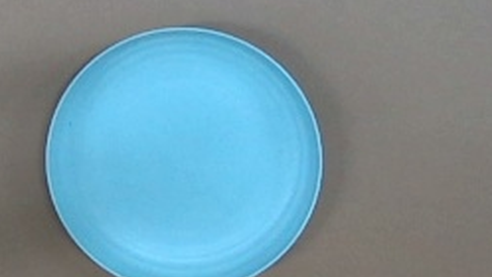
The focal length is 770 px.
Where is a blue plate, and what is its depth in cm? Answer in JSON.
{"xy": [184, 157], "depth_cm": 57.1}
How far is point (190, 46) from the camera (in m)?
0.55
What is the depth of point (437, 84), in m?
0.55
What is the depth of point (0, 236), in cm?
59.5
